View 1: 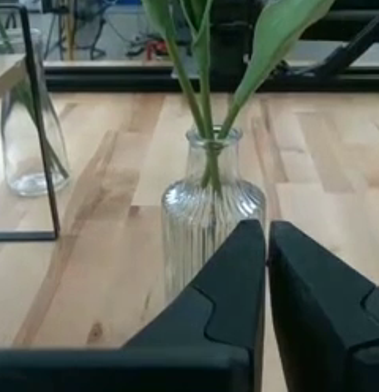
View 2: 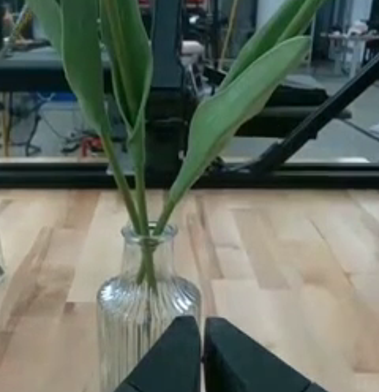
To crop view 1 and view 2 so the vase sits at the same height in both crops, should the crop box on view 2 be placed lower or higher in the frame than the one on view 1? lower
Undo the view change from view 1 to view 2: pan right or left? left
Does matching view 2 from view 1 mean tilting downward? no
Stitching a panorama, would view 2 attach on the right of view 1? yes
